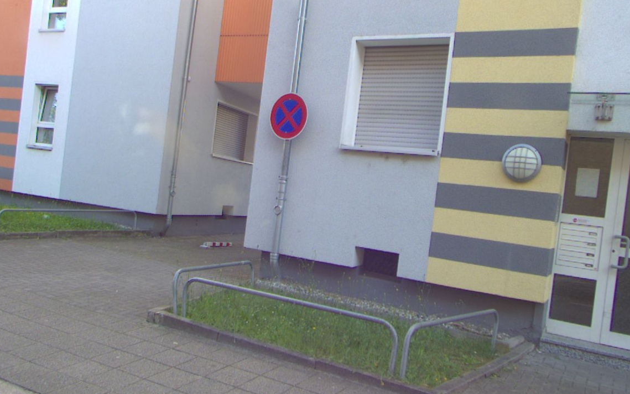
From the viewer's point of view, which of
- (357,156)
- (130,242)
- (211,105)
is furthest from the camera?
(211,105)

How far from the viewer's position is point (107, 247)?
31.3 feet

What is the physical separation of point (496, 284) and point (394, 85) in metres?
2.65

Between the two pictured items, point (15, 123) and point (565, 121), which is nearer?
point (565, 121)

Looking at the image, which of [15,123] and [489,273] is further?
[15,123]

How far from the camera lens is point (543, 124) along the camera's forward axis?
5882 mm

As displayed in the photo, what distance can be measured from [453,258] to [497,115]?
1.59m

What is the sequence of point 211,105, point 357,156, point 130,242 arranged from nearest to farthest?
point 357,156 → point 130,242 → point 211,105

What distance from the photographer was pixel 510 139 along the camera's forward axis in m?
6.01

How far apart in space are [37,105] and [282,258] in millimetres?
9334

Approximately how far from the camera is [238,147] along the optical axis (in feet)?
49.6

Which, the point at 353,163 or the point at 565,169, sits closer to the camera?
the point at 565,169

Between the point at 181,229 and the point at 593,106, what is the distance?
9490mm

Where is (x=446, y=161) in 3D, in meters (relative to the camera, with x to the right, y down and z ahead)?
(1.50, -0.38, 6.34)

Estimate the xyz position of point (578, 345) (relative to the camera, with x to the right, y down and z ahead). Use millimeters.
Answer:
(2763, 1499, 5857)

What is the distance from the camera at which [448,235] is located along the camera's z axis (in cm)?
628

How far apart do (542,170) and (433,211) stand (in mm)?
1223

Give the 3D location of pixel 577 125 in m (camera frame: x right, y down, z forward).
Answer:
(2.72, -0.71, 5.79)

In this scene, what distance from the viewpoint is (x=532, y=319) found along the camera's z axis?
5966mm

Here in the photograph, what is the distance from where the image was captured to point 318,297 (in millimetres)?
6553

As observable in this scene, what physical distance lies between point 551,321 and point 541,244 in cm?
94

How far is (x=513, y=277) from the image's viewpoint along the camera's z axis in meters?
5.95

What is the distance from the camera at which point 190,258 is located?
31.7 feet
